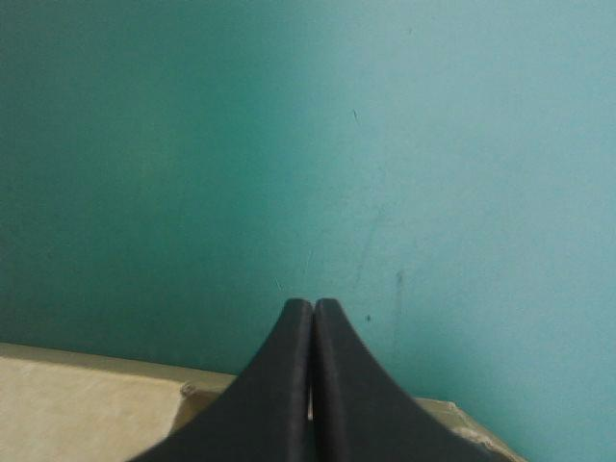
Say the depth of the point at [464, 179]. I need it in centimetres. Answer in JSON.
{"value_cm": 36.0}
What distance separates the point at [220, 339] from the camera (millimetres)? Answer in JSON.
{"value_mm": 376}
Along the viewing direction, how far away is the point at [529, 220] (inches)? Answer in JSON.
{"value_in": 13.4}
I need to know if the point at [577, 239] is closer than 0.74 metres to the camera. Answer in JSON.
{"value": true}
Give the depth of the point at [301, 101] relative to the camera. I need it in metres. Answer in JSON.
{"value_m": 0.419}
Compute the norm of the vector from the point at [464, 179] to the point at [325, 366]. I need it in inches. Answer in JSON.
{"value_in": 11.8}
